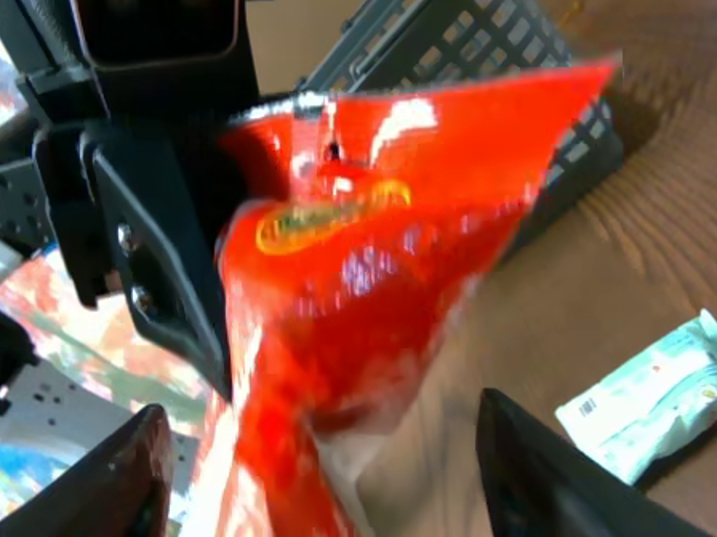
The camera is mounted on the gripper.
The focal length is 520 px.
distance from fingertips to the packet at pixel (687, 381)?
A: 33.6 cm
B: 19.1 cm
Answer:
A
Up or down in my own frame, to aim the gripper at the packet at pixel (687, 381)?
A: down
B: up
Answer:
A
